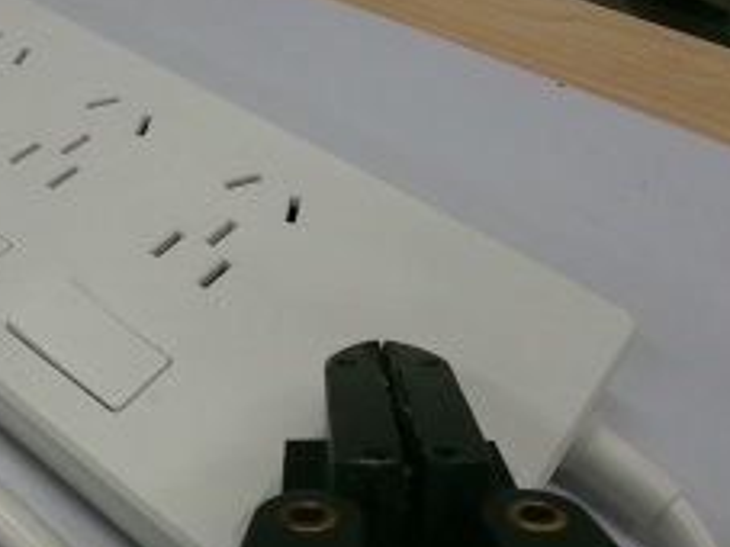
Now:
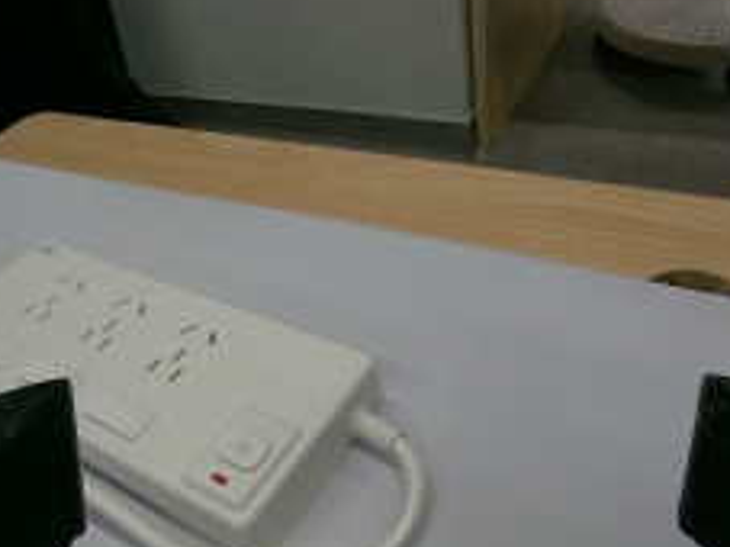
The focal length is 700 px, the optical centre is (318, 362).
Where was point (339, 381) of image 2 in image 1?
[576, 357]
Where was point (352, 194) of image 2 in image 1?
[470, 24]
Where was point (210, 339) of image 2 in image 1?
[288, 211]
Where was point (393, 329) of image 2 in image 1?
[596, 259]
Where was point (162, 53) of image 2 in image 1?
out of view
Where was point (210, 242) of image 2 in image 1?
[255, 42]
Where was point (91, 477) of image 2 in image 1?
[2, 449]
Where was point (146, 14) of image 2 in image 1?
out of view
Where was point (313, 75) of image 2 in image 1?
out of view
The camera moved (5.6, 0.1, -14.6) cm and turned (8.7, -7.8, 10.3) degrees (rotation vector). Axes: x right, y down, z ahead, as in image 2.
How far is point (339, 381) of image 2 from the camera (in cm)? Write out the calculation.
In image 1: (576, 357)
Lens distortion: small
With the camera's turn undone = (576, 357) rotated by (-8.7, 7.8, -10.3) degrees = (697, 408)
Disparity in x = 697 - 339 = 358 px
Pixels from centre = 697 - 318 = 379 px
Depth = (focal length × move right - pixels from centre × move ahead) / disparity = (700 × 5.6 - 379 × (-14.6)) / 358 = (3920 - (-5533.4)) / 358 = 9453.4 / 358 = 26.4 cm
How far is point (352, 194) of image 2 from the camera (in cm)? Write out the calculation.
In image 1: (470, 24)
Lens distortion: small
With the camera's turn undone = (470, 24) rotated by (-8.7, 7.8, -10.3) degrees = (507, 109)
Disparity in x = 507 - 352 = 155 px
Pixels from centre = 507 - 318 = 189 px
Depth = (focal length × move right - pixels from centre × move ahead) / disparity = (700 × 5.6 - 189 × (-14.6)) / 155 = (3920 - (-2759.4)) / 155 = 6679.4 / 155 = 43.1 cm
